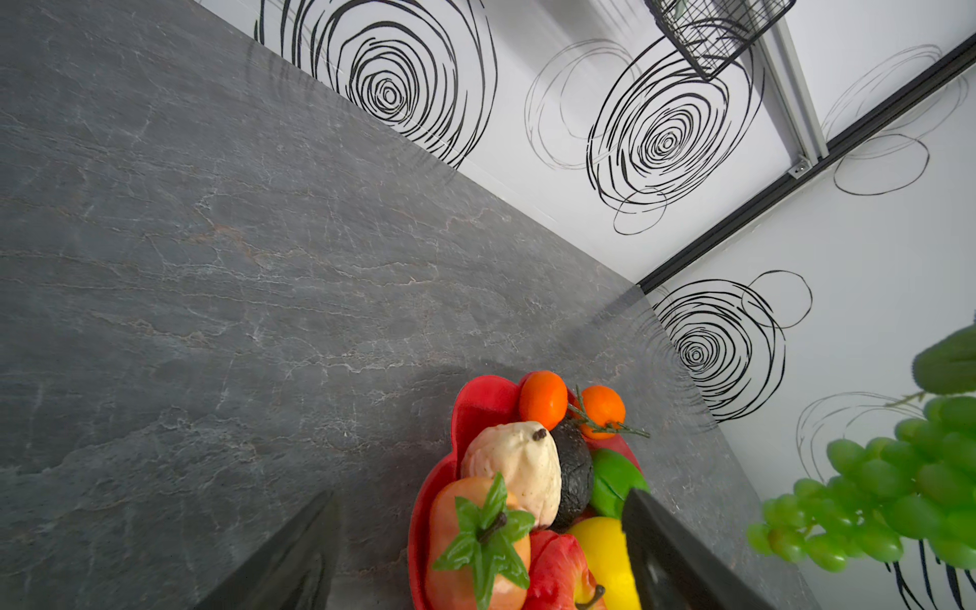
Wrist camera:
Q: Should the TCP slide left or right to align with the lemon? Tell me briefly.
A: That's right.
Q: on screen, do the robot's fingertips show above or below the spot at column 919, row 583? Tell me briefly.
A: The robot's fingertips appear above the spot at column 919, row 583 in the picture.
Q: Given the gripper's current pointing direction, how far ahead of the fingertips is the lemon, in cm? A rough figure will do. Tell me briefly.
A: It's 8 centimeters.
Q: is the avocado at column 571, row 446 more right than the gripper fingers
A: Yep
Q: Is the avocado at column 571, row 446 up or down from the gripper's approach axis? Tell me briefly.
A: Move the gripper down.
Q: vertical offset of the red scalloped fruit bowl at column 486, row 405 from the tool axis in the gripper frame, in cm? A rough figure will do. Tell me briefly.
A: You'd move 8 centimeters down.
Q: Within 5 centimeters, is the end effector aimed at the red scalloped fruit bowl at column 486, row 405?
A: Nope
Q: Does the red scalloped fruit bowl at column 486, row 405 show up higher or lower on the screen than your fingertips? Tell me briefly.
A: The red scalloped fruit bowl at column 486, row 405 is higher in the frame.
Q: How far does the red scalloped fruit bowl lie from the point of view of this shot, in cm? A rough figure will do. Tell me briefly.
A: It's roughly 25 centimeters from the lens.
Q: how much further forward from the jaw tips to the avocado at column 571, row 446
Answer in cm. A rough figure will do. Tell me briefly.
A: That'd be 13 centimeters.
